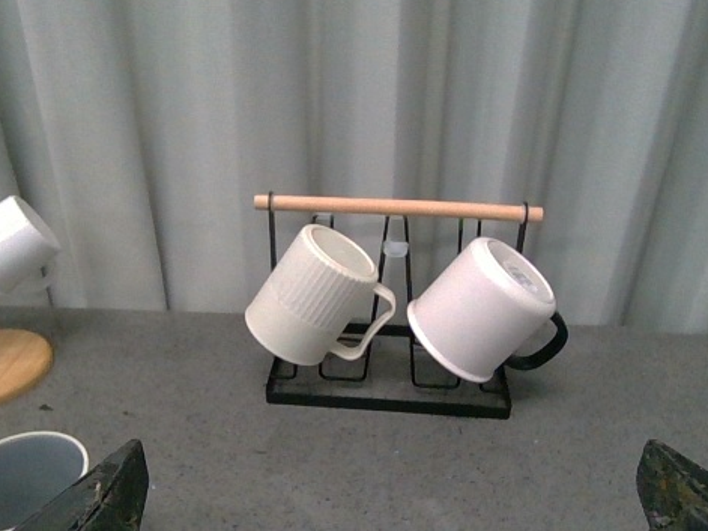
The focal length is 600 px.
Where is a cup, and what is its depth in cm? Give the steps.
Pixel: (322, 280)
Edges: (285, 360), (363, 249)
Span in pixels = √((363 − 285)² + (360 − 249)²) = 136 px
Actual span ≈ 11.6 cm
Distance from the camera = focal length × actual span ÷ span in pixels = 600 × 11.6 ÷ 136 = 51.2 cm
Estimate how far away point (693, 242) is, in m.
0.652
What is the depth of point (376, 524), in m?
0.441
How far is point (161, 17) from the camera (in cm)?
54.8
